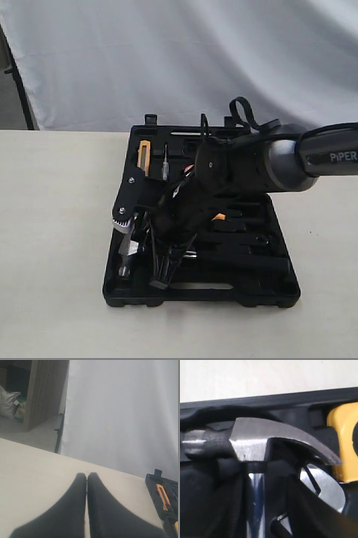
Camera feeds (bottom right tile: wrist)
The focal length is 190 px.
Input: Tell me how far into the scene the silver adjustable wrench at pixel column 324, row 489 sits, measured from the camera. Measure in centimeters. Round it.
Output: 14 centimeters
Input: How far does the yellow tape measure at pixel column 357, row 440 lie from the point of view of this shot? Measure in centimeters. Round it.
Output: 15 centimeters
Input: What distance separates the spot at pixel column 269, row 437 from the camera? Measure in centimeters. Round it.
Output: 10 centimeters
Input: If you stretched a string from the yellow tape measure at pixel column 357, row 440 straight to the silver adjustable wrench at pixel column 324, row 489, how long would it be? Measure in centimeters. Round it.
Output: 5 centimeters
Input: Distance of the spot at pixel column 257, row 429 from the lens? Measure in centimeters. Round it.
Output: 10 centimeters
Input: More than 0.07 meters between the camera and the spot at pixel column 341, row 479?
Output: Yes
